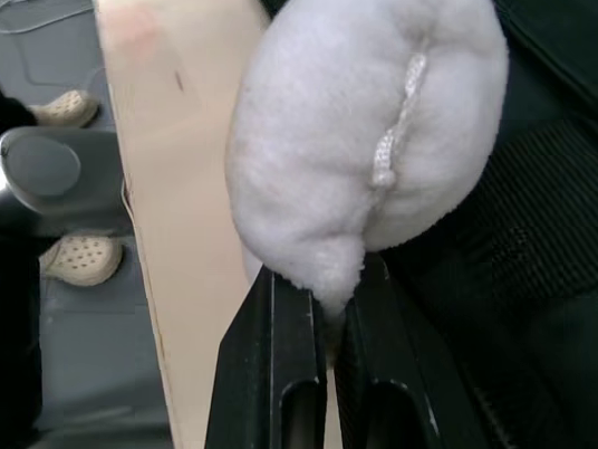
point [465, 83] distance from lens - 67 mm
point [571, 153] distance from lens - 83 mm
point [42, 190] distance from lens - 314 mm
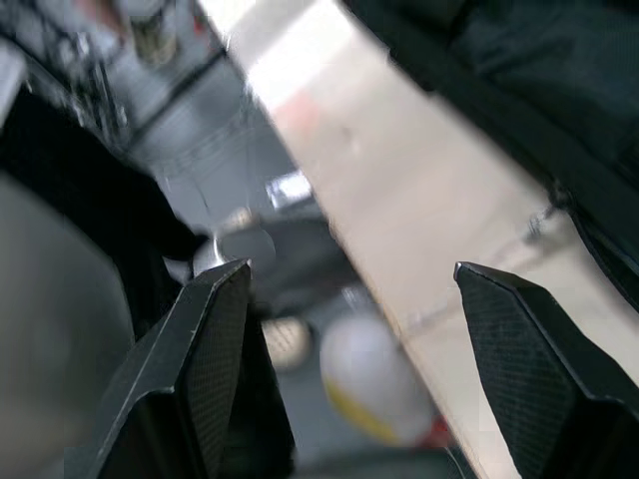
point [408, 92] distance from lens - 188 mm
point [283, 119] distance from lens - 229 mm
point [465, 149] distance from lens - 164 mm
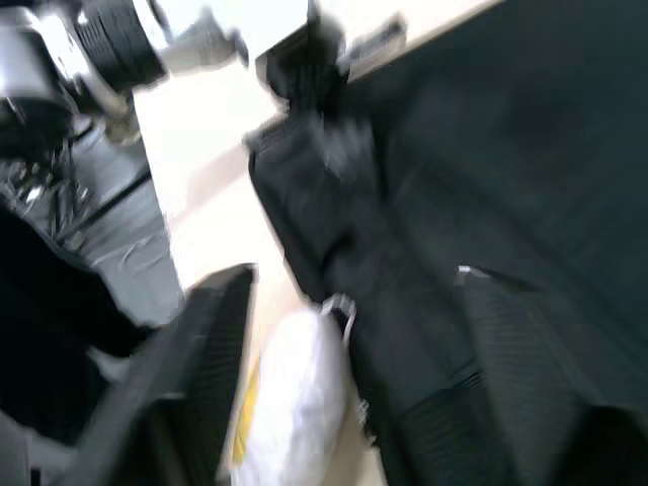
point [166, 211] distance from lens - 335 mm
point [241, 229] distance from lens - 282 mm
point [339, 47] distance from lens - 264 mm
